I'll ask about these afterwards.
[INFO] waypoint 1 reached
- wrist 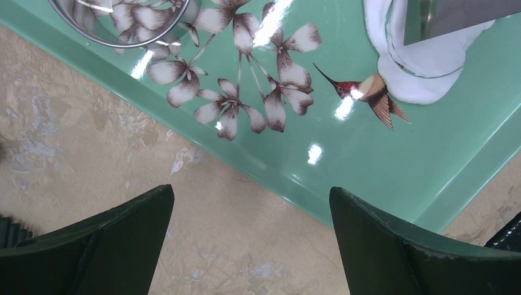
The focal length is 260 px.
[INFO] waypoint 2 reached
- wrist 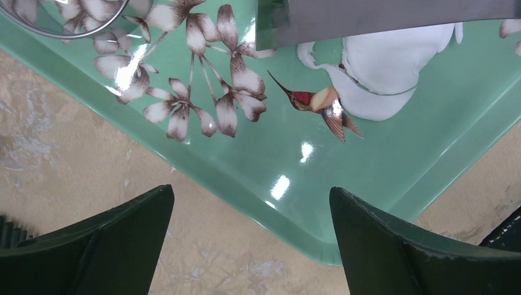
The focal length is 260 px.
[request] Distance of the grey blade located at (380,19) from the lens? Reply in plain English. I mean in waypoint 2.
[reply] It's 17.2 centimetres away.
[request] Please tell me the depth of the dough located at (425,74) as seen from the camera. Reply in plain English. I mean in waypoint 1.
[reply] Estimated at 18.5 centimetres.
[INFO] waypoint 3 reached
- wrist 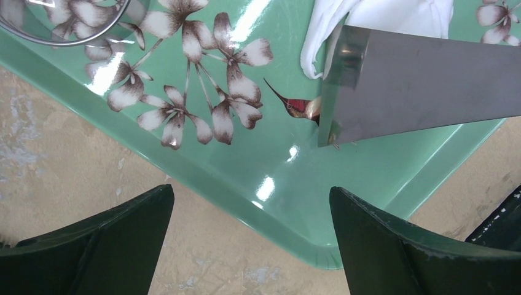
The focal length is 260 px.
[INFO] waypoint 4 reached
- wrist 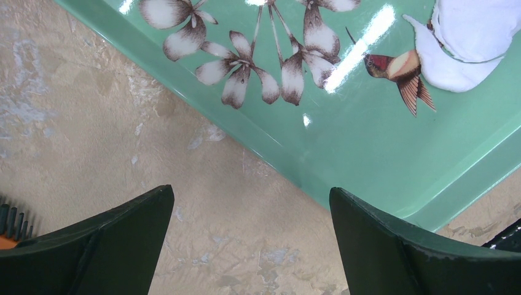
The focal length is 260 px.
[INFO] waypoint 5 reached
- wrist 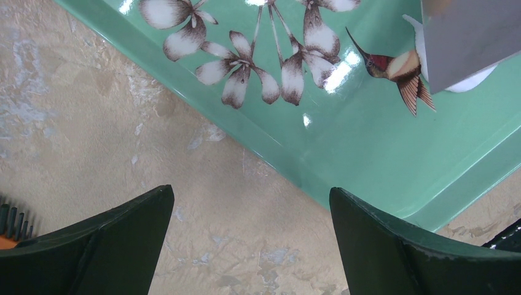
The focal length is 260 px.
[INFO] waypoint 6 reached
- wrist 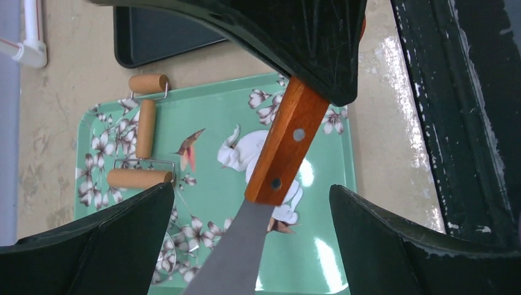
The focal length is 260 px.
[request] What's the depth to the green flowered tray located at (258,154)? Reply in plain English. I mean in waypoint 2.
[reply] Its depth is about 19.8 centimetres.
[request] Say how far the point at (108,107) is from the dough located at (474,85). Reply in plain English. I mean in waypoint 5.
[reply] Straight line: 23.7 centimetres.
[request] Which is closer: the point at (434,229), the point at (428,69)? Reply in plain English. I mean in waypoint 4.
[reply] The point at (428,69) is closest.
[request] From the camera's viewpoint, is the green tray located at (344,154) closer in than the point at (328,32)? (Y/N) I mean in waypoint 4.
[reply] N
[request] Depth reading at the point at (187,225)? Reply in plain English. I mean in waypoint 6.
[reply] 39.2 centimetres from the camera.
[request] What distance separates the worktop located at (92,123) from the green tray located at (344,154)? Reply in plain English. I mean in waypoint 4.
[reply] Somewhere around 16.7 centimetres.
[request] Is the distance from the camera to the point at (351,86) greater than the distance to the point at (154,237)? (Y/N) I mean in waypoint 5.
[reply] Y
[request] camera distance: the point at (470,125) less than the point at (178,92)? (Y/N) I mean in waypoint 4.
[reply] N
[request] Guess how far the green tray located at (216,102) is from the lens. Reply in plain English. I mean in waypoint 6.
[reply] I'd say 40.6 centimetres.
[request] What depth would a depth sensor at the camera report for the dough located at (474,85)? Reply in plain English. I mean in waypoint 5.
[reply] It's 17.5 centimetres away.
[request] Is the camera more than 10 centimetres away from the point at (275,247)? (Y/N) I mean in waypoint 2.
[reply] Y
